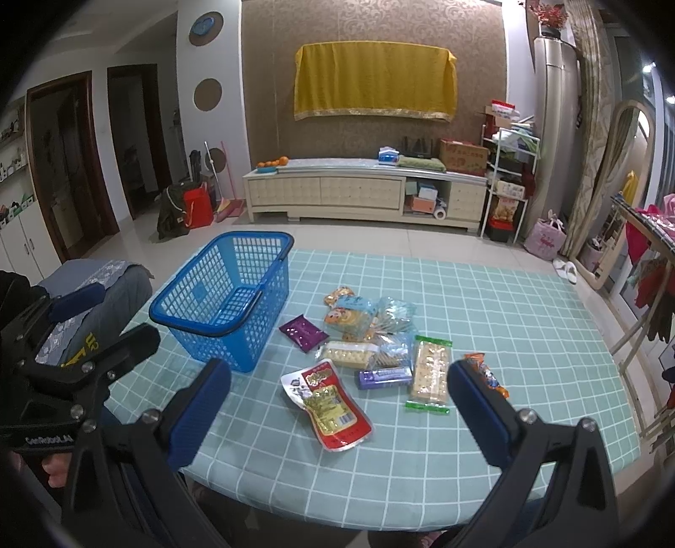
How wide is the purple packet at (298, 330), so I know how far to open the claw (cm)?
4.5 centimetres
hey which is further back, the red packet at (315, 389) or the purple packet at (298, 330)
the purple packet
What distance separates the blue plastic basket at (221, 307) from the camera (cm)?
49.0 centimetres
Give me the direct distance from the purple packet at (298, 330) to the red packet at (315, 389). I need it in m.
0.120 metres
